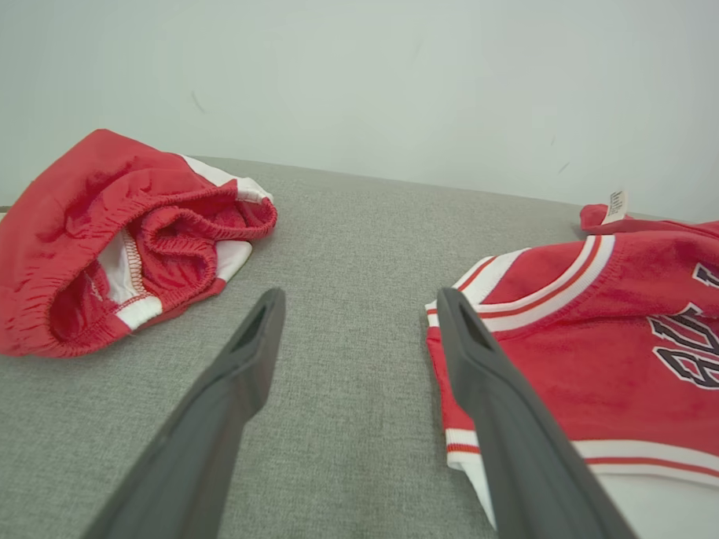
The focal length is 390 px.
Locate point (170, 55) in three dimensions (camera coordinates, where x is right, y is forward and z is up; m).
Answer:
(-0.256, 0.498, 0.290)

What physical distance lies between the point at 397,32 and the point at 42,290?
1.585 feet

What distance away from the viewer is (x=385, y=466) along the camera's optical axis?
156mm

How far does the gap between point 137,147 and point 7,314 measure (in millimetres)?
135

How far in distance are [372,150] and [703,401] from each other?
1.544 ft

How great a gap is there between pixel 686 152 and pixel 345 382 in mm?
651

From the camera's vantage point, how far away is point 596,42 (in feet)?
1.564

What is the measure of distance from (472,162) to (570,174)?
15.2 centimetres

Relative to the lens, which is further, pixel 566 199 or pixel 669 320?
pixel 566 199

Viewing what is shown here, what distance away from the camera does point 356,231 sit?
0.290m

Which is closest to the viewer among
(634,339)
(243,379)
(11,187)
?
(243,379)

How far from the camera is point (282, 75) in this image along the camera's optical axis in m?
0.509

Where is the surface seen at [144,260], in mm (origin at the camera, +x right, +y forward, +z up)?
(-118, 206, 5)

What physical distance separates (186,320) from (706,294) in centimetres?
28.6

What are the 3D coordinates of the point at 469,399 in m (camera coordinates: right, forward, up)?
(0.022, 0.078, -0.026)

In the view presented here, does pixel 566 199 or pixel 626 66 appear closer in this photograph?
pixel 626 66

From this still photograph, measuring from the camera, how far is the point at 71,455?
0.147 metres

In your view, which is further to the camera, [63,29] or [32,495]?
[63,29]

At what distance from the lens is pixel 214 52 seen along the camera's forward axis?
0.496 meters

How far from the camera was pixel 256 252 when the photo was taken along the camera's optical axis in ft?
0.834

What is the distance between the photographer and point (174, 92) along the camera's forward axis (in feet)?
1.716

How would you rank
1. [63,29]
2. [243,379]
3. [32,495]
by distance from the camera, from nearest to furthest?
[243,379], [32,495], [63,29]

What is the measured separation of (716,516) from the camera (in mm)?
139
